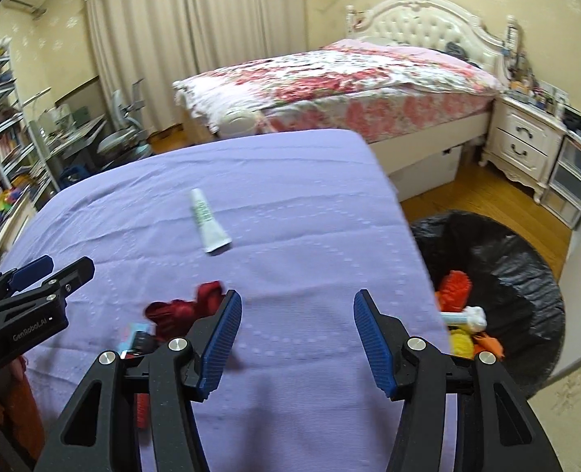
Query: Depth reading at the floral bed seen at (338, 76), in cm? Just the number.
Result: 69.5
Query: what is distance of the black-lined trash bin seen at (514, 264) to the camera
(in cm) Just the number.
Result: 25.7
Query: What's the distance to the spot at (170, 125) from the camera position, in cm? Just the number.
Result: 247.7
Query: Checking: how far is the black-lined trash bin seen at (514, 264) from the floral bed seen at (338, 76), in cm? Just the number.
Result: 73.6
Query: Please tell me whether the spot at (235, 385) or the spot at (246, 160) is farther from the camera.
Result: spot at (246, 160)
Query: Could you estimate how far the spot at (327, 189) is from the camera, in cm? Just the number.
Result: 25.8
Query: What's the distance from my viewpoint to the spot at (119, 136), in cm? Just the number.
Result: 176.1
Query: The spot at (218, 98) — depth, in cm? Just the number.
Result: 62.5
